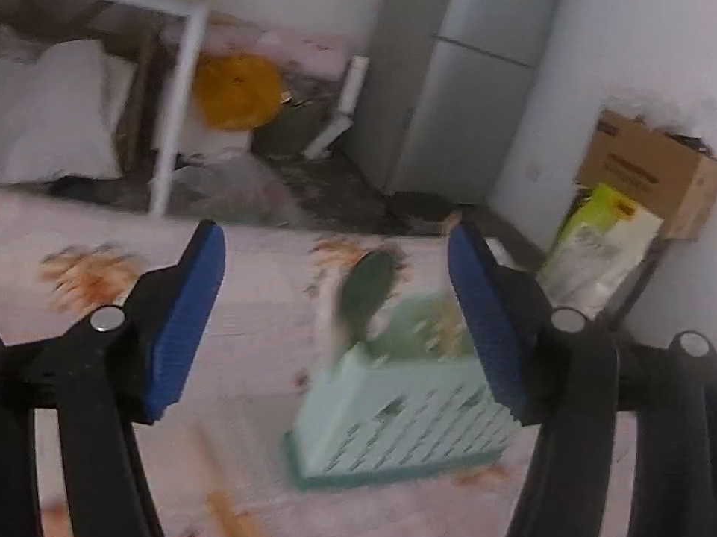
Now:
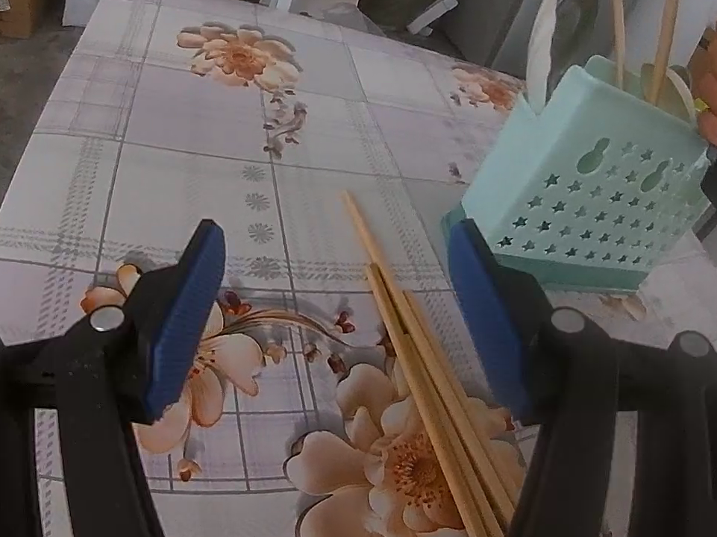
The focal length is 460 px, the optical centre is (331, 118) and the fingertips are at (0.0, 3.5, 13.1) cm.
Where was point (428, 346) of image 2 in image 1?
out of view
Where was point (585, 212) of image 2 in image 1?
[406, 436]
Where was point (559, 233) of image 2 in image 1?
[385, 452]
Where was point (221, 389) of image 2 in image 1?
out of view
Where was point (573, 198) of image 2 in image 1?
[386, 432]
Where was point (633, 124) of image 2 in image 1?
[427, 380]
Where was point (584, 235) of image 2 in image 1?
[414, 447]
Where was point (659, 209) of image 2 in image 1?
[491, 413]
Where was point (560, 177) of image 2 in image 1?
[363, 426]
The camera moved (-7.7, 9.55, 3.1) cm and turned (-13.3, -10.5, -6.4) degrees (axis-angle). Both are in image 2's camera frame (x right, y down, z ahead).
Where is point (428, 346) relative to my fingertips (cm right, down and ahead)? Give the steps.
Same point in image 1: out of view, so can't triangulate
Estimated depth ~ 20.3 cm
Right of the camera ~ 4.8 cm
Down from the camera ~ 11.2 cm
Offset = (right, down, depth) - fingertips = (4.8, 11.2, 20.3) - (0.0, 3.5, 13.1) = (4.8, 7.7, 7.2) cm
Would closing now pinch that exact spot? no
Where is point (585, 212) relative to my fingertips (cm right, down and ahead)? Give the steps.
Same point in image 1: (406, 436)
Lens distortion: too large to triangulate
Estimated depth ~ 24.0 cm
Right of the camera ~ 15.1 cm
Down from the camera ~ 5.6 cm
Offset = (right, down, depth) - fingertips = (15.1, 5.6, 24.0) - (0.0, 3.5, 13.1) = (15.1, 2.1, 10.9) cm
Would closing now pinch that exact spot? no
